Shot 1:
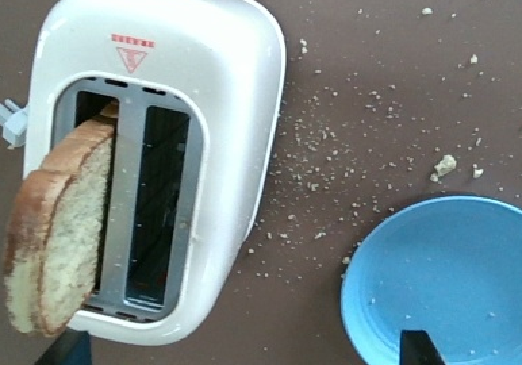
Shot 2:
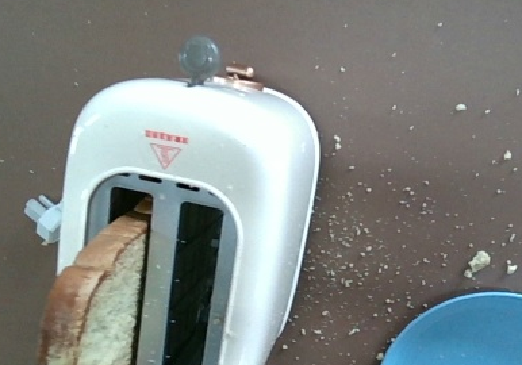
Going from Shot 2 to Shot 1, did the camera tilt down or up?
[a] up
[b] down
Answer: [b]
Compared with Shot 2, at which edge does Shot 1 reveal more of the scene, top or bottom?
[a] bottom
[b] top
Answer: [a]
